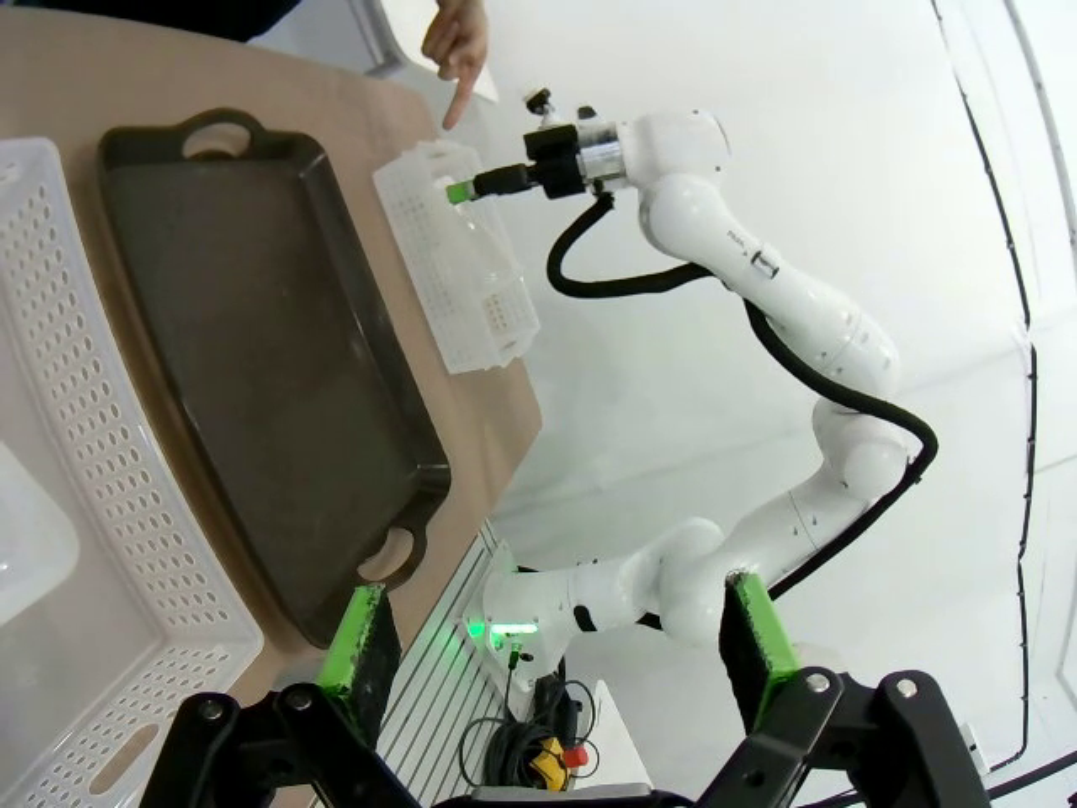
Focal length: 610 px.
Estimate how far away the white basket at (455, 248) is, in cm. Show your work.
Real size ≈ 27.5 cm
Edges: (417, 146), (499, 365)
Size in the image = √((499 − 417)² + (365 − 146)²) = 234 px
Depth = focal length × real size / size in the image = 610 × 27.5 / 234 = 71.7 cm
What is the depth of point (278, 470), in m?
0.429
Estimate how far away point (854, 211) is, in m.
1.375
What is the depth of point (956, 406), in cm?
147.1
